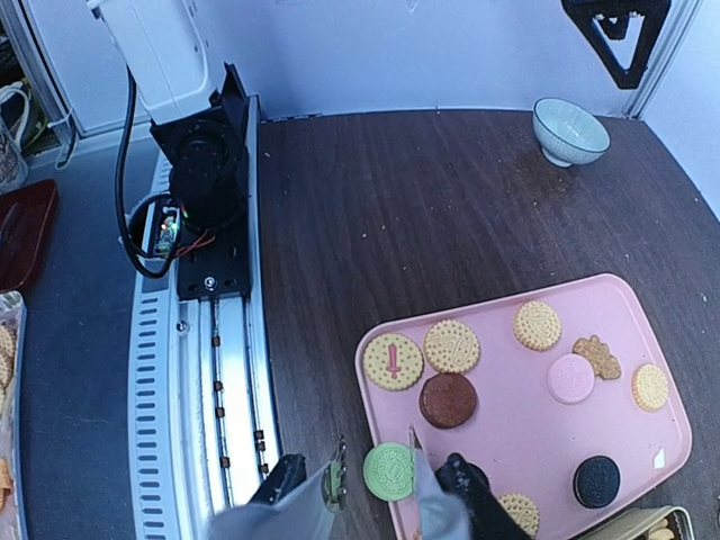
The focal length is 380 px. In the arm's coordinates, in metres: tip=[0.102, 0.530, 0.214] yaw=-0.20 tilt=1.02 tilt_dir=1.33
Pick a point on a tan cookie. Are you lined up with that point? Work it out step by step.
Tan cookie: at (451, 345)
Spot straight below the gripper: (352, 489)
Offset right in the picture ~ 0.080 m
Offset up in the picture ~ 0.112 m
Picture right, in the arm's axes = (cos(yaw), sin(yaw)) = (cos(-0.20), sin(-0.20)) = (0.980, -0.199)
Picture up, in the arm's axes = (-sin(yaw), cos(yaw)) = (0.199, 0.980)
Move = offset right * picture right + offset up * picture up = 0.080 * (0.980, -0.199) + 0.112 * (0.199, 0.980) = (0.101, 0.094) m
Target = tip + move = (0.102, 0.530) + (0.101, 0.094) = (0.203, 0.624) m
Length of the move = sqrt(0.101**2 + 0.094**2) = 0.138 m
Lined up (within 0.02 m)? 0.138 >= 0.02, so no
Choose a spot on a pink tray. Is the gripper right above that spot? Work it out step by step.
Pink tray: at (529, 439)
Spot straight below the gripper: (352, 489)
Offset right in the picture ~ 0.145 m
Offset up in the picture ~ 0.030 m
Picture right, in the arm's axes = (cos(yaw), sin(yaw)) = (cos(-0.20), sin(-0.20)) = (0.980, -0.199)
Picture up, in the arm's axes = (-sin(yaw), cos(yaw)) = (0.199, 0.980)
Move = offset right * picture right + offset up * picture up = 0.145 * (0.980, -0.199) + 0.030 * (0.199, 0.980) = (0.148, 0.001) m
Target = tip + move = (0.102, 0.530) + (0.148, 0.001) = (0.250, 0.531) m
Length of the move = sqrt(0.148**2 + 0.001**2) = 0.148 m
Lined up (within 0.02 m)? 0.148 >= 0.02, so no
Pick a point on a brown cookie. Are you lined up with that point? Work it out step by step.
Brown cookie: at (448, 396)
Spot straight below the gripper: (352, 489)
Offset right in the picture ~ 0.072 m
Offset up in the picture ~ 0.068 m
Picture right, in the arm's axes = (cos(yaw), sin(yaw)) = (cos(-0.20), sin(-0.20)) = (0.980, -0.199)
Picture up, in the arm's axes = (-sin(yaw), cos(yaw)) = (0.199, 0.980)
Move = offset right * picture right + offset up * picture up = 0.072 * (0.980, -0.199) + 0.068 * (0.199, 0.980) = (0.084, 0.052) m
Target = tip + move = (0.102, 0.530) + (0.084, 0.052) = (0.186, 0.582) m
Length of the move = sqrt(0.084**2 + 0.052**2) = 0.099 m
Lined up (within 0.02 m)? 0.099 >= 0.02, so no
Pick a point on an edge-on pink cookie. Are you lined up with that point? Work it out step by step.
Edge-on pink cookie: at (570, 374)
Spot straight below the gripper: (352, 489)
Offset right in the picture ~ 0.190 m
Offset up in the picture ~ 0.081 m
Picture right, in the arm's axes = (cos(yaw), sin(yaw)) = (cos(-0.20), sin(-0.20)) = (0.980, -0.199)
Picture up, in the arm's axes = (-sin(yaw), cos(yaw)) = (0.199, 0.980)
Move = offset right * picture right + offset up * picture up = 0.190 * (0.980, -0.199) + 0.081 * (0.199, 0.980) = (0.202, 0.042) m
Target = tip + move = (0.102, 0.530) + (0.202, 0.042) = (0.304, 0.572) m
Length of the move = sqrt(0.202**2 + 0.042**2) = 0.206 m
Lined up (within 0.02 m)? 0.206 >= 0.02, so no
